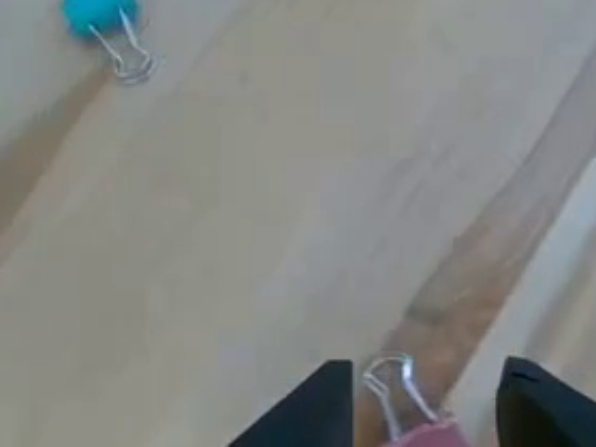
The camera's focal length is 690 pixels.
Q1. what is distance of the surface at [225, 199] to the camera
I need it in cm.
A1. 15.1

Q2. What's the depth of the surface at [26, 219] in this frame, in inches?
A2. 6.2

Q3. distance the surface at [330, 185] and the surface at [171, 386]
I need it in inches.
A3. 2.0

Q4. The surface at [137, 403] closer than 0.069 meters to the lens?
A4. No.

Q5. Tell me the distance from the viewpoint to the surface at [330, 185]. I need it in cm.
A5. 14.8

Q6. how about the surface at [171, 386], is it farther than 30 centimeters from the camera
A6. No.

